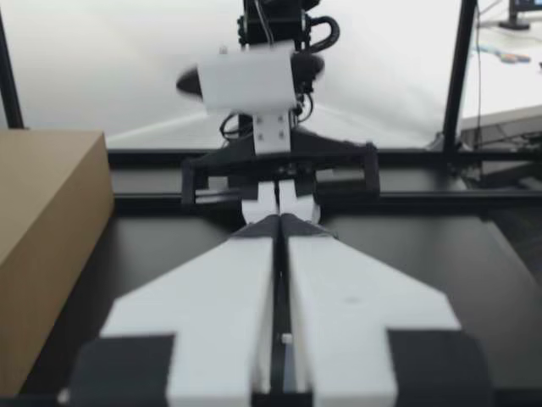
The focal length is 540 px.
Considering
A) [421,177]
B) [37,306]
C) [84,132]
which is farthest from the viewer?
[421,177]

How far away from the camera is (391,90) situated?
3.132 ft

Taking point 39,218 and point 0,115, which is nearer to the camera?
point 39,218

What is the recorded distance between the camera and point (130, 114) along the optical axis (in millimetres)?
980

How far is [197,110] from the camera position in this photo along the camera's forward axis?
1017mm

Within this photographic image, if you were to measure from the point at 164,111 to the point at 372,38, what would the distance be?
1.287 ft

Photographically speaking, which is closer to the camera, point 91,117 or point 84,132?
point 84,132

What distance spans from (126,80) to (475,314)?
0.695m

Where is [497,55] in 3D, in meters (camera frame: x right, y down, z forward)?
(0.572, -0.397, 1.473)

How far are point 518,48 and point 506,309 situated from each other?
3.810 ft

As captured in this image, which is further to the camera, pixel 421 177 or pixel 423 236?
pixel 421 177

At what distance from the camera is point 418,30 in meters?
0.892

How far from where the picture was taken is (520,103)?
1155mm

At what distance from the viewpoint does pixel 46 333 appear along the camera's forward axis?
21.27 inches

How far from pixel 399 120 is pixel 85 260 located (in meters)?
0.592

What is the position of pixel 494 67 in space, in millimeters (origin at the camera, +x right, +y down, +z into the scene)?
(527, -341, 1379)

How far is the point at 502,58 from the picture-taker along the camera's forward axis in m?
1.448

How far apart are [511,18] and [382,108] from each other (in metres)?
0.998

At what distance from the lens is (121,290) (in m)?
0.615

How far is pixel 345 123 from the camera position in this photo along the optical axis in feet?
3.311

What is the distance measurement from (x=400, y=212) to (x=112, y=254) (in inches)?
15.60

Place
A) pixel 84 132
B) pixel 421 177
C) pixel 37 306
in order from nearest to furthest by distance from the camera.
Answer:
pixel 37 306, pixel 84 132, pixel 421 177

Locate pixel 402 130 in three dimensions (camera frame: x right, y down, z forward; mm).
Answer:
(209, -129, 984)
